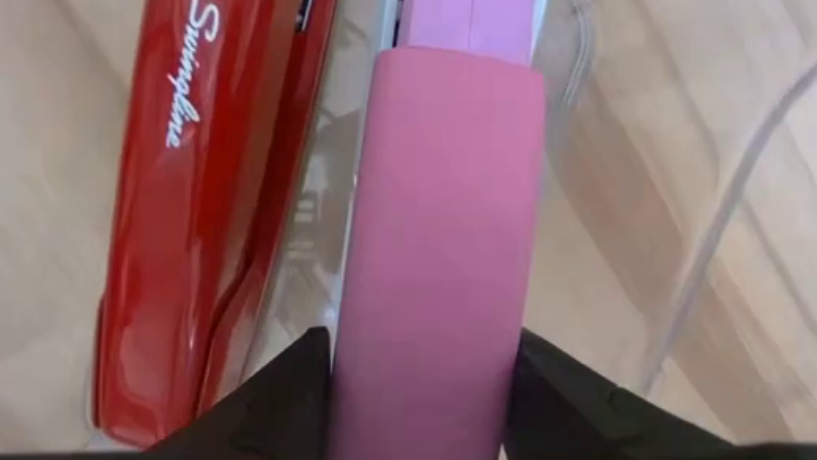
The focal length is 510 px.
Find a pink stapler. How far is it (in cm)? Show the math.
Location: (444, 210)
Opposite edges: (348, 246), (529, 269)
Apparent size = √((529 − 348)² + (269 − 246)²) = 182 px
Physical size ≈ 3.2 cm
Distance from the camera = focal length × physical size ÷ apparent size = 510 × 3.2 ÷ 182 = 9.0 cm
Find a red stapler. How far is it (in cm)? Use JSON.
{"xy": [218, 180], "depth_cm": 12.8}
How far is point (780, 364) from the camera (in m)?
0.191
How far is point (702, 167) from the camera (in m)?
0.178
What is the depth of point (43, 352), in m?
0.207
